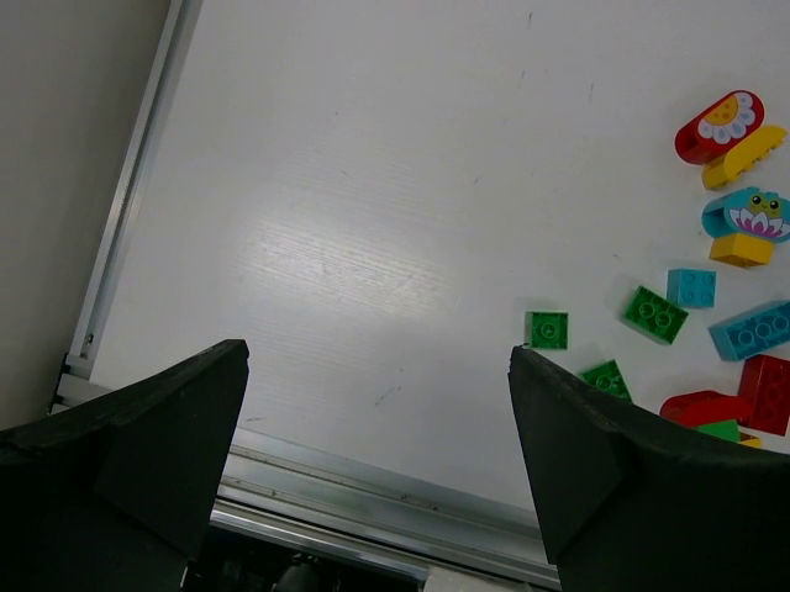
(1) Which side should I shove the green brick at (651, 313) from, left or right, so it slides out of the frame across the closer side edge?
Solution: left
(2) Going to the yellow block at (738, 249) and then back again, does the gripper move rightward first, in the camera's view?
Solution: yes
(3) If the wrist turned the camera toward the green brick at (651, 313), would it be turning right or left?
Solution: right
